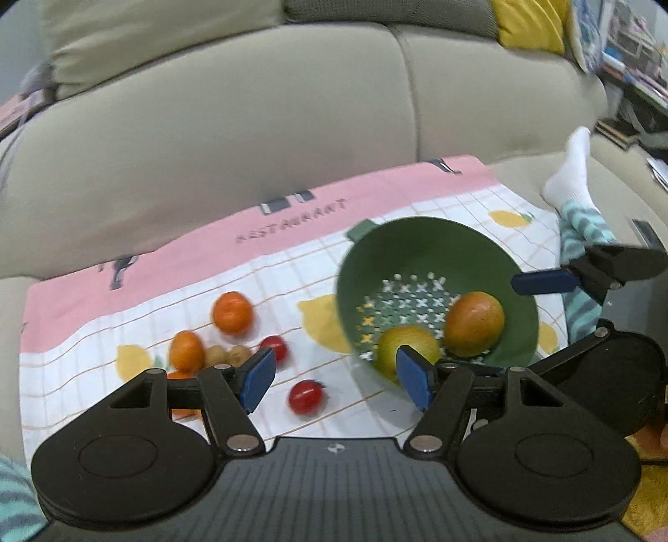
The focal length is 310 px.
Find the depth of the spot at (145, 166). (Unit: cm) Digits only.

38.2

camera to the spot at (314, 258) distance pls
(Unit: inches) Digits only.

15.6

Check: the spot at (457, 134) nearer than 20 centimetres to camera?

no

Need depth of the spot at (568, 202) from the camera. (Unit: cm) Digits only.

38.5

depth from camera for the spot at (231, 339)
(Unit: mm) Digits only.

323

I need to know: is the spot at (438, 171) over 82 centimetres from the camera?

no

